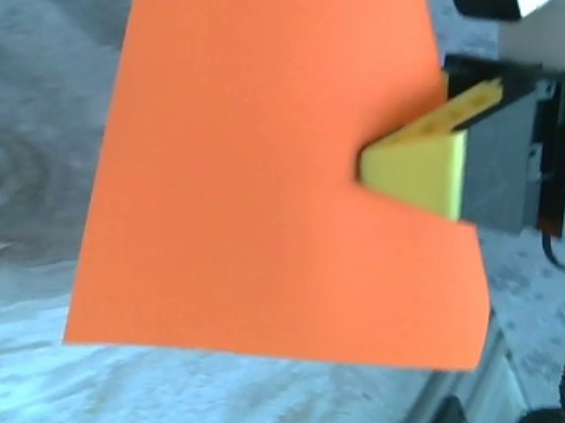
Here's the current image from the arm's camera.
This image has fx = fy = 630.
Query: What's the approach-axis offset to the orange paper at (279, 53) from the fingertips?
a. 98mm
b. 149mm
Result: b
